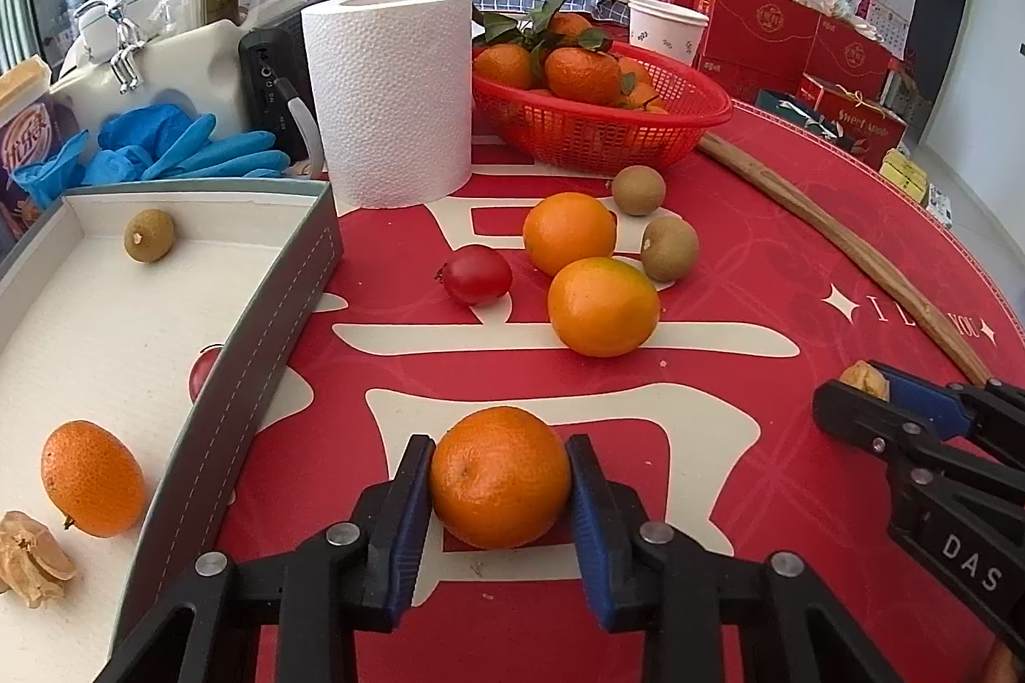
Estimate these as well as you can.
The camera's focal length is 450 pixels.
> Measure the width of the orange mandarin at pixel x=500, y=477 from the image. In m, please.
about 0.034 m
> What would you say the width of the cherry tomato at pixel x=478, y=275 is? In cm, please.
about 2.4 cm
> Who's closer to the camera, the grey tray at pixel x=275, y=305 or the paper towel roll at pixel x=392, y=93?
the grey tray
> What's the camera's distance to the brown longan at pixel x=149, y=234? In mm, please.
about 160 mm
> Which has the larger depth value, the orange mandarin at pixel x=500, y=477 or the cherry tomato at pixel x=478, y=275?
the cherry tomato
